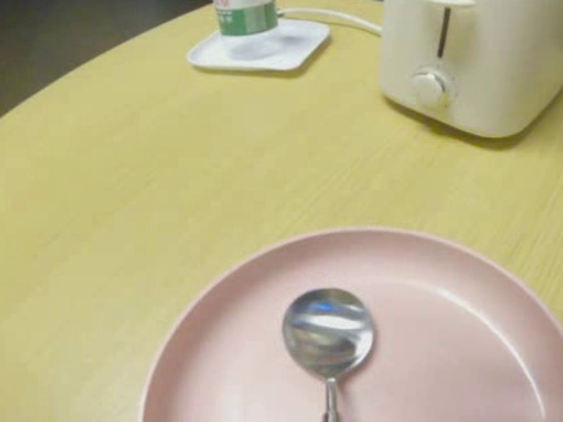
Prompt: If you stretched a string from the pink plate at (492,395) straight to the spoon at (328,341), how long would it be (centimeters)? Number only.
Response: 8.4

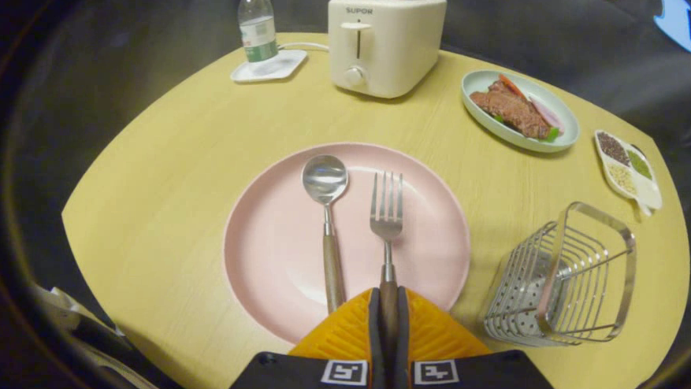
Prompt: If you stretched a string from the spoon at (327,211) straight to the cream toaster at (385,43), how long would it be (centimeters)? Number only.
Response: 23.4

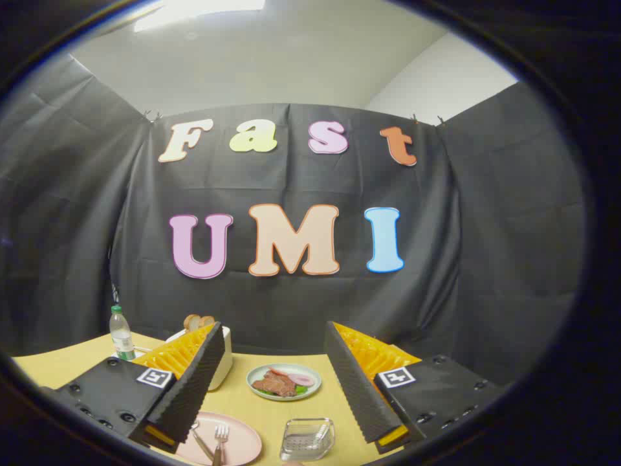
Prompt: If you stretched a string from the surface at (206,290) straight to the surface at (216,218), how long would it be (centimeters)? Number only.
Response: 34.7

